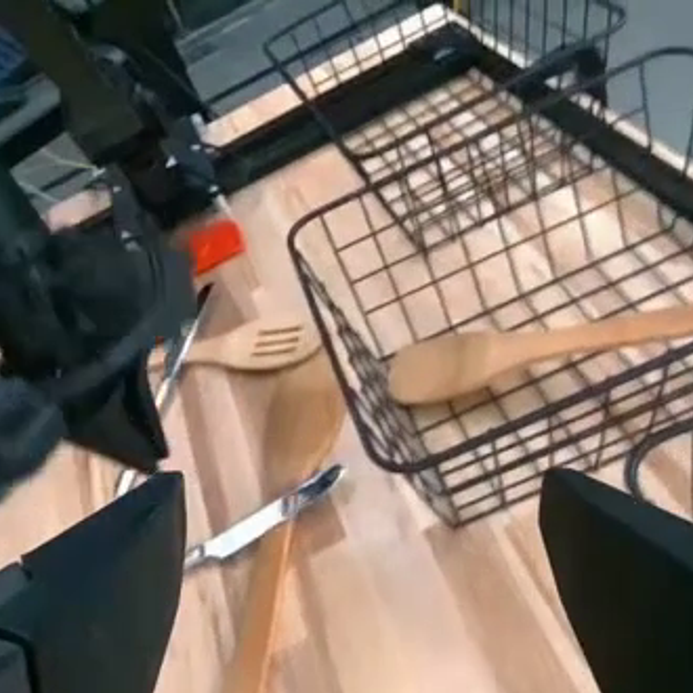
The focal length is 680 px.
gripper to the wooden spoon located at (614, 339): go left or go right? right
The wooden spoon located at (614, 339): how far in front of the fingers, along the direction the hand points? ~28.4 centimetres
